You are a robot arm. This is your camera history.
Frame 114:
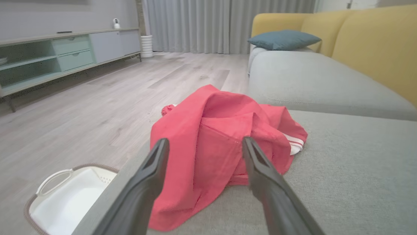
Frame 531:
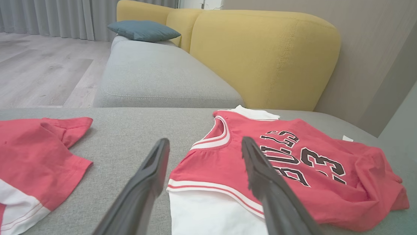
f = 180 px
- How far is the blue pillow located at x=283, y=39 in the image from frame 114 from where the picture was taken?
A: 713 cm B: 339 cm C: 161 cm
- C
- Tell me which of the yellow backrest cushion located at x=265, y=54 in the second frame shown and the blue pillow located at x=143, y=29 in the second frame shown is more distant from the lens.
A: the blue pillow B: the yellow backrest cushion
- A
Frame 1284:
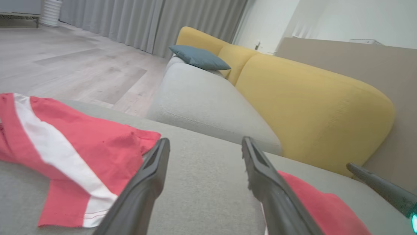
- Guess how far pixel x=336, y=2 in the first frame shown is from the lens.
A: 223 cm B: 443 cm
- A
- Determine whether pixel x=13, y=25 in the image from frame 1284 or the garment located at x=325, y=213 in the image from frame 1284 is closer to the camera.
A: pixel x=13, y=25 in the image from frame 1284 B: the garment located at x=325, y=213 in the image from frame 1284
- B
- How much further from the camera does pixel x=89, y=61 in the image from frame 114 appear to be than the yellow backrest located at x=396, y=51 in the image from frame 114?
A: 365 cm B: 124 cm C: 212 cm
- B
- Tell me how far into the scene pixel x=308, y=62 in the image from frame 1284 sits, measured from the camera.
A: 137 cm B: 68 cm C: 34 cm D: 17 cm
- A
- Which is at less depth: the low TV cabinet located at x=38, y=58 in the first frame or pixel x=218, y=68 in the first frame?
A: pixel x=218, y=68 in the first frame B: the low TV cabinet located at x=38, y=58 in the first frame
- B
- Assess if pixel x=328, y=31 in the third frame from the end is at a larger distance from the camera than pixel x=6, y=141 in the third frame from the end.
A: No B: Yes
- B
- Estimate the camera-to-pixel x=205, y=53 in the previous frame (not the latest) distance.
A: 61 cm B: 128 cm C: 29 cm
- B
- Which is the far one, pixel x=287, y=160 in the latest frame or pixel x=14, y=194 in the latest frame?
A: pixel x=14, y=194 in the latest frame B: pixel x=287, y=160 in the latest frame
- B
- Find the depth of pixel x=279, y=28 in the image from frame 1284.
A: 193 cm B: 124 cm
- A
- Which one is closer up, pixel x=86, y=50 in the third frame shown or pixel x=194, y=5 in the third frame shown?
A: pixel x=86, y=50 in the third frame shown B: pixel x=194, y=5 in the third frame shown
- A
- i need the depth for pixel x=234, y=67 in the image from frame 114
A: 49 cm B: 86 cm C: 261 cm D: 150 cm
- C
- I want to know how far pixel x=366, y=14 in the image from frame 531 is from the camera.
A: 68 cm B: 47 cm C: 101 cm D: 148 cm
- A
